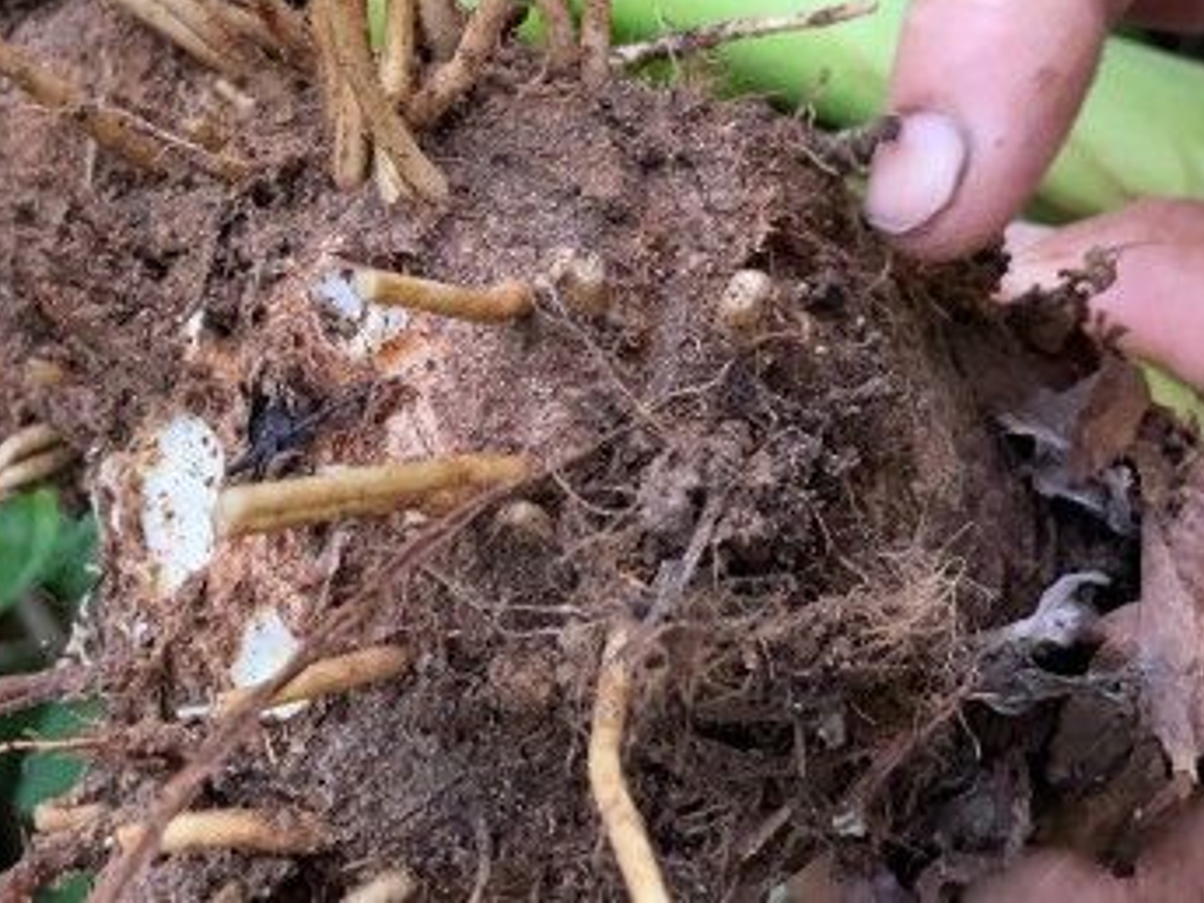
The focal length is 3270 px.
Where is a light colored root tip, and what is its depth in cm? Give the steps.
Pixel: (362, 491)
Edges: (222, 516), (533, 463)
Size in pixels = √((533 − 222)² + (516 − 463)²) = 315 px
Actual size ≈ 4.7 cm
Depth = focal length × actual size ÷ size in pixels = 3270 × 4.7 ÷ 315 = 48.8 cm
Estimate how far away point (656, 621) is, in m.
0.506
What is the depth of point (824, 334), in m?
0.547
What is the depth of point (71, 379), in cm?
58.6
